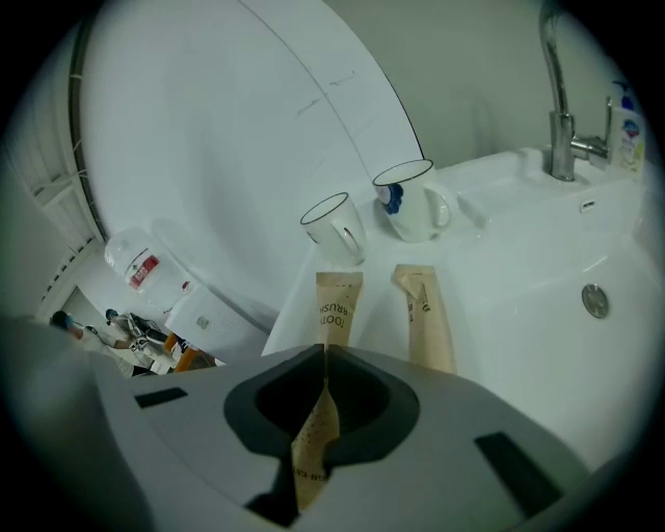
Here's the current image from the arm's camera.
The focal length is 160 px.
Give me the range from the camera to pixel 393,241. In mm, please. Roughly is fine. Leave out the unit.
227
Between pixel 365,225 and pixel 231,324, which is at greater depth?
pixel 231,324
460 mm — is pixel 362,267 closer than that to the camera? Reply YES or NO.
YES
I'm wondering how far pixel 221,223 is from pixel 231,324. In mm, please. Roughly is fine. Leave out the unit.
604
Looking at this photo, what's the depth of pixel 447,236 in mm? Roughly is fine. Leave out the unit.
178
